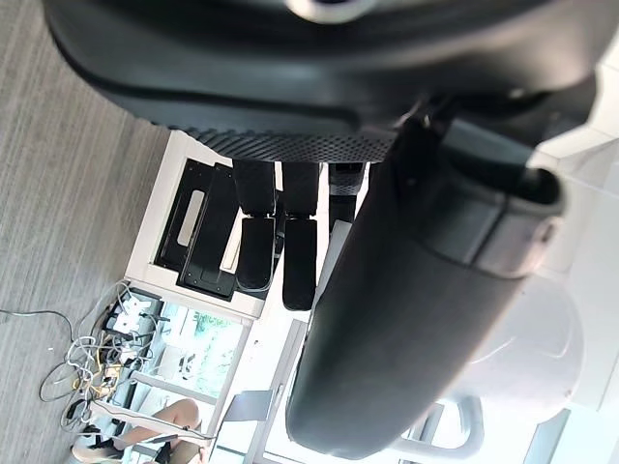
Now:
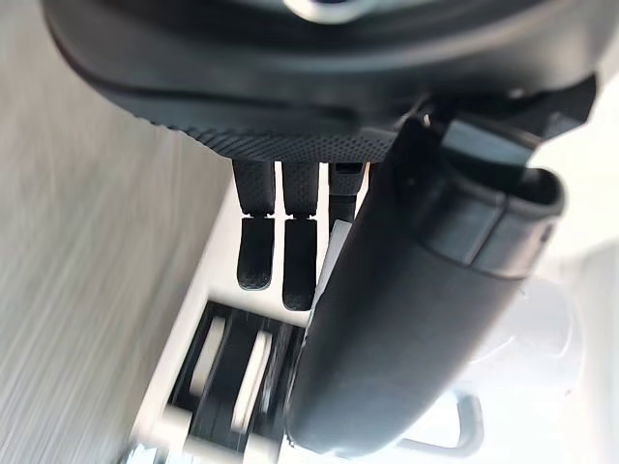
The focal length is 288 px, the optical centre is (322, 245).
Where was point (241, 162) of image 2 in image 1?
on the gripper
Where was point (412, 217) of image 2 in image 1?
on the gripper
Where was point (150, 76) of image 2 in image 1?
on the gripper
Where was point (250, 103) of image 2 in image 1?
on the gripper
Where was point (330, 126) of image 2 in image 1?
on the gripper
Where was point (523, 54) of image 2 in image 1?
on the gripper
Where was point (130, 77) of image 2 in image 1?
on the gripper
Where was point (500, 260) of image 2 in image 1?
on the gripper
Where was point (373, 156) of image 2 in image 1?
on the gripper
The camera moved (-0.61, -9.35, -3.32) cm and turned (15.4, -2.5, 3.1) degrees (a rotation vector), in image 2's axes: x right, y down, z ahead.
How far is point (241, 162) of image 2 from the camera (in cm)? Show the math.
In image 1: it moves with the camera, so can't triangulate
Depth ≈ 12.3 cm
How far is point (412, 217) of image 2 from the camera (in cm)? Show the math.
In image 1: it moves with the camera, so can't triangulate
Depth ≈ 4.3 cm
